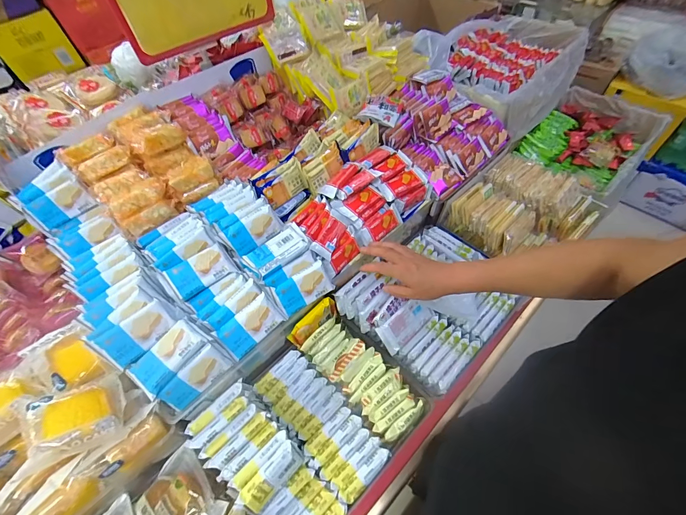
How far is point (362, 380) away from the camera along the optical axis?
535 mm

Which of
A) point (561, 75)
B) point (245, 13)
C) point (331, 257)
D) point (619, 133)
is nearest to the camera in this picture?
point (331, 257)

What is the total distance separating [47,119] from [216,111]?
1.536ft

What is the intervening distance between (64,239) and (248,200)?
1.007ft

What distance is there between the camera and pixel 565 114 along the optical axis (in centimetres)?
102.3

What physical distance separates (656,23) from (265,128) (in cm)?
195.2

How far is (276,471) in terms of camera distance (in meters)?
0.454

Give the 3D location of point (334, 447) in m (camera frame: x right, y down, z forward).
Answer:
(-0.014, 0.293, 0.503)

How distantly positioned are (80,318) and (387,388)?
1.511ft

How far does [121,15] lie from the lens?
0.571m

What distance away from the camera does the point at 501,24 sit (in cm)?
101.8

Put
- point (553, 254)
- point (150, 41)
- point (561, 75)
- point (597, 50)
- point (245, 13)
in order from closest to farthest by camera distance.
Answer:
point (553, 254) → point (150, 41) → point (245, 13) → point (561, 75) → point (597, 50)

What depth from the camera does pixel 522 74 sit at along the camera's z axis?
2.935 ft

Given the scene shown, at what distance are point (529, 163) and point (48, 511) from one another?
1004 mm

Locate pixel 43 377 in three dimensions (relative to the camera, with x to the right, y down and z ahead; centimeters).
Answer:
(-41.1, 16.5, 44.8)

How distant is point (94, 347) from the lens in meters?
0.430

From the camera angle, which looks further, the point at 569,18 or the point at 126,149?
the point at 569,18

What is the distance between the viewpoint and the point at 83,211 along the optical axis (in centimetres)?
58.2

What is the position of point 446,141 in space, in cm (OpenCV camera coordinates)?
(22.4, -25.1, 70.8)

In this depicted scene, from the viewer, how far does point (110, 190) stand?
1.793 ft

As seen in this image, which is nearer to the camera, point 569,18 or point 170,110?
point 170,110

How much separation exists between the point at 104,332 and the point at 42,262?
0.275 metres

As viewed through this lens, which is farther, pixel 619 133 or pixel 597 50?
pixel 597 50
